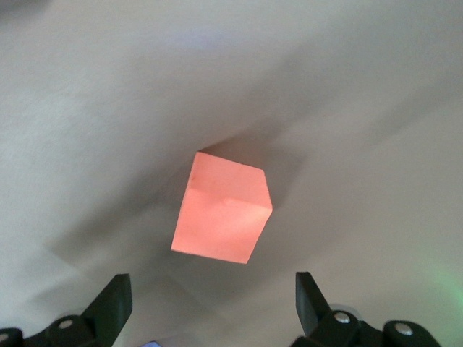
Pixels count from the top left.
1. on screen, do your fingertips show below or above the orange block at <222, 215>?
Below.
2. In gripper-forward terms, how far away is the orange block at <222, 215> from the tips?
23 mm forward.
